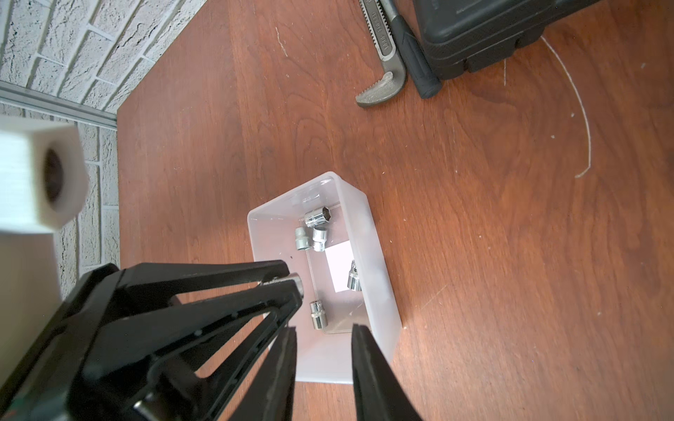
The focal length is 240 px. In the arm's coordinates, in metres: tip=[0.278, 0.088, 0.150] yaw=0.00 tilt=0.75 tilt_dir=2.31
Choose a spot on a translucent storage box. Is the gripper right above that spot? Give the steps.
Translucent storage box: at (317, 354)
Spot straight below the gripper: (410, 275)
Error right in the image: about -0.077 m
Error up in the image: about -0.070 m
Image right, in the arm's axes = (cos(yaw), sin(yaw)) = (cos(0.00), sin(0.00)) = (1.000, 0.000)
Image up, in the arm's axes = (-sin(yaw), cos(yaw)) = (0.000, 1.000)
Move = error right * image right + error up * image up = -0.077 * (1.000, 0.000) + (-0.070) * (0.000, 1.000) = (-0.077, -0.070) m
Goal = tip + move = (0.278, 0.088) + (-0.077, -0.070) = (0.201, 0.018) m
Length of the move = sqrt((-0.077)^2 + (-0.070)^2) = 0.104 m
Lined up (within 0.02 m)? 0.104 >= 0.02, so no
